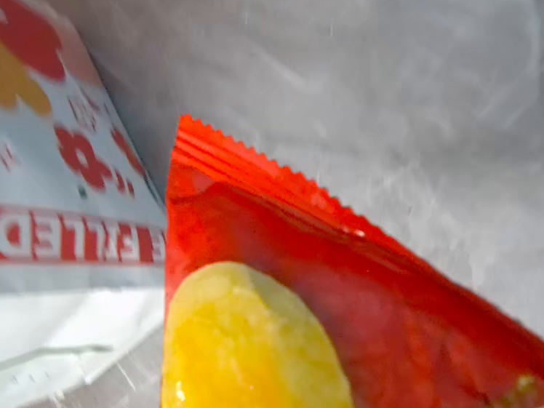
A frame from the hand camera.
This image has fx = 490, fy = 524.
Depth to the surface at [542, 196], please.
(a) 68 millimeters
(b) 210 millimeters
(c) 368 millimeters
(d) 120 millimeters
(b)
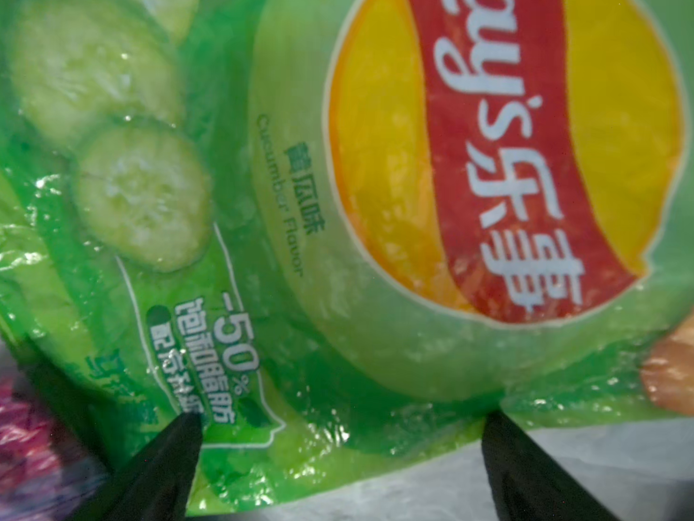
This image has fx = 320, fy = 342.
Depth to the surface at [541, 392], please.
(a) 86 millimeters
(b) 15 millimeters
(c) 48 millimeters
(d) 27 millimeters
(a)
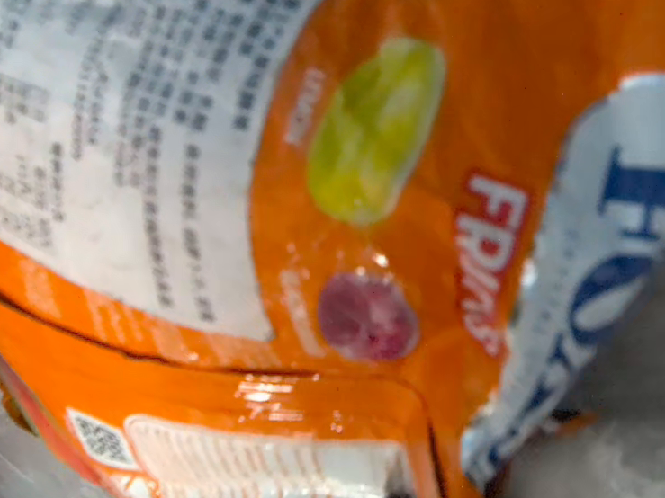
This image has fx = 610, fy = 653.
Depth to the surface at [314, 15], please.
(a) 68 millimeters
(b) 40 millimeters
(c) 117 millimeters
(a)
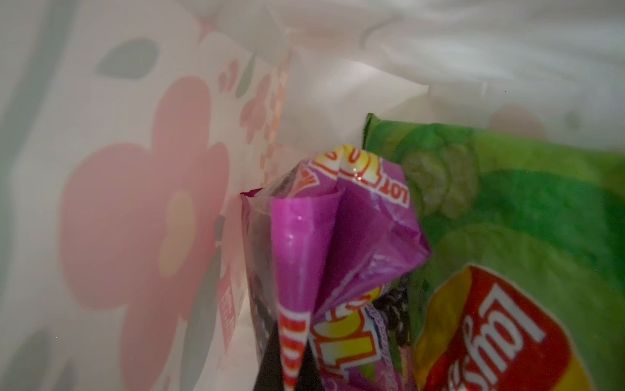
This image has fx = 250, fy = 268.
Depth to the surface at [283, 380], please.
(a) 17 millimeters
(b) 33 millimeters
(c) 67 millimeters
(c)
